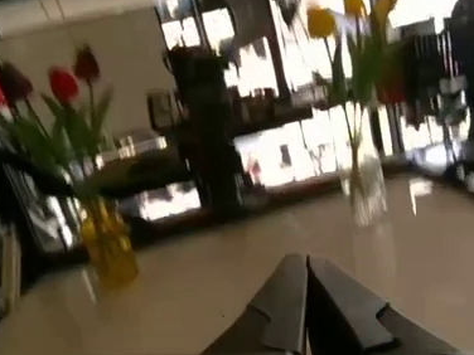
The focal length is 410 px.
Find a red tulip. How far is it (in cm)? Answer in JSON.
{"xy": [61, 79], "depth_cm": 49.8}
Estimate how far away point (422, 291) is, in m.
0.421
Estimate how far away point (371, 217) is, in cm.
61.9
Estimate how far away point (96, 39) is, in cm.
303.0
